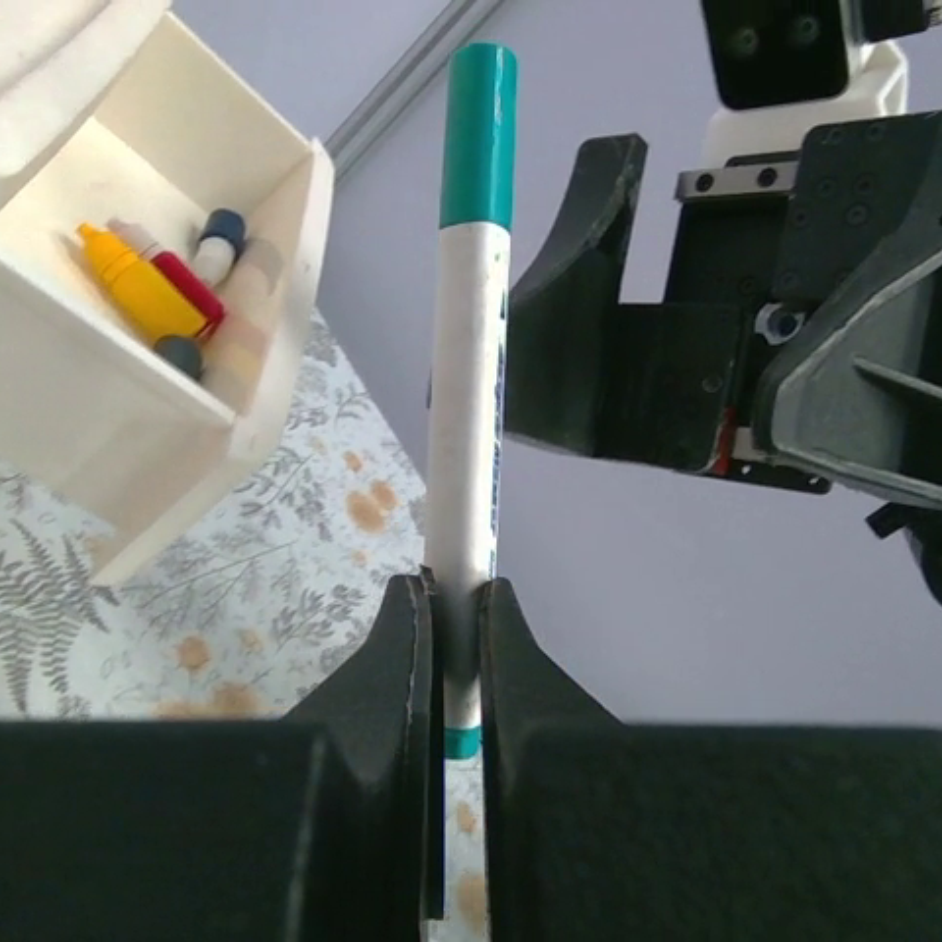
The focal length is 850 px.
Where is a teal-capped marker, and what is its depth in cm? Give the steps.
Position in the image: (477, 167)
Opposite edges: (430, 399), (501, 402)
Size in pixels = √((501 − 430)² + (402 − 399)²) = 71 px
Real size ≈ 1.2 cm
Distance = focal length × real size / size in pixels = 850 × 1.2 / 71 = 14.4 cm
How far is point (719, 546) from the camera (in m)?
0.753
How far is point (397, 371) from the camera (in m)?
0.881
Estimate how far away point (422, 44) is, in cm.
80.5
